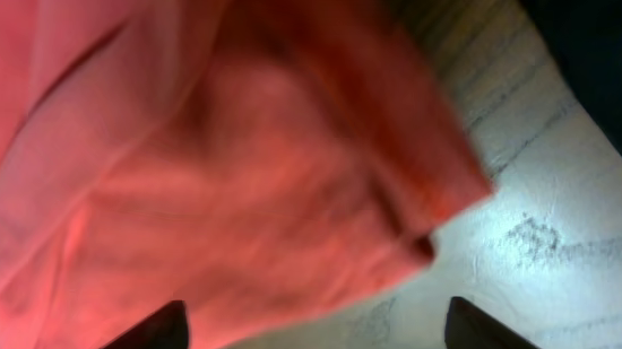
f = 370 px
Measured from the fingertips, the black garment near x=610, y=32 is 3.9 inches away.
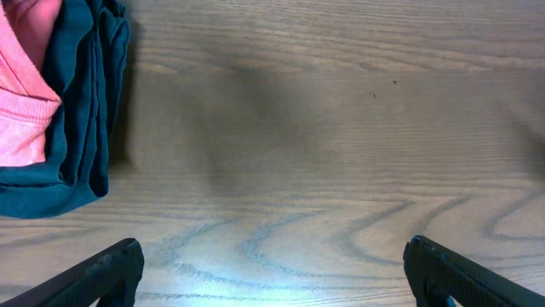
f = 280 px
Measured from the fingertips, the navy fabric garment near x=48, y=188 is 8.6 inches away.
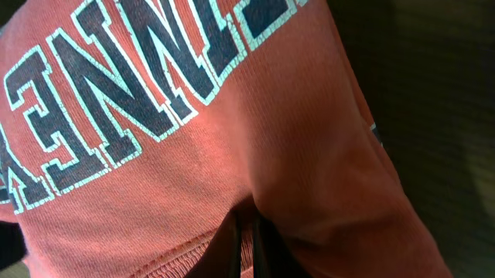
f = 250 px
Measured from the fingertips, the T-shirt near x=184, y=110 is 2.0 inches away.
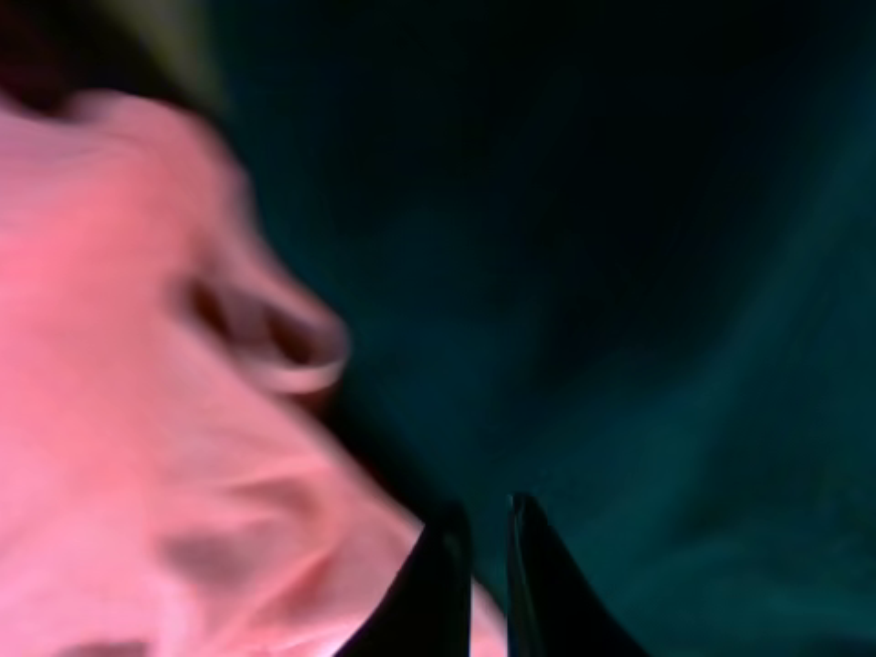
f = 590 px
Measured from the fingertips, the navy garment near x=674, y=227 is 2.4 inches away.
